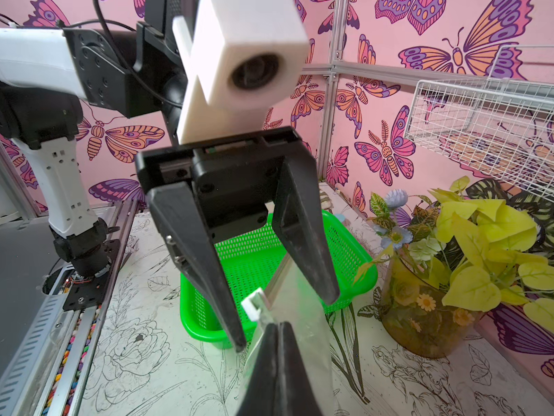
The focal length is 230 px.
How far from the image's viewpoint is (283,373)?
0.07 metres

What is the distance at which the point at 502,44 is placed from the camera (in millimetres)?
391

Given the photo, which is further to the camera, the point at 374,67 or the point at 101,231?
the point at 374,67

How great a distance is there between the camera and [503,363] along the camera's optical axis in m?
0.42

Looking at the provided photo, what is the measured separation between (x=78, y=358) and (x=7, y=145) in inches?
24.60

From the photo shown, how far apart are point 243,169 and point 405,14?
0.67 metres

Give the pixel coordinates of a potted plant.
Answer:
[454,252]

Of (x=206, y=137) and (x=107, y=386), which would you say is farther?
(x=107, y=386)

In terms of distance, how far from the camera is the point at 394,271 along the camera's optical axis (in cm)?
42.4

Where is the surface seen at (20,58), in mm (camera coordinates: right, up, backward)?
(-277, 151, -250)

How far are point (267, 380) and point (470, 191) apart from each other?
566 mm

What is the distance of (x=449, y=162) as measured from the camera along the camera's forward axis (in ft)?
1.68

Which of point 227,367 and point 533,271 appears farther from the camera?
point 227,367

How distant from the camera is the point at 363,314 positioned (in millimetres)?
494

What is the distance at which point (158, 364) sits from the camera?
417mm

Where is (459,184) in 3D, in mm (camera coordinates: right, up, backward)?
(309, 37, -393)

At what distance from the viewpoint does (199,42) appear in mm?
84

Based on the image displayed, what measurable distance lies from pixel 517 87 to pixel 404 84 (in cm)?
27.0
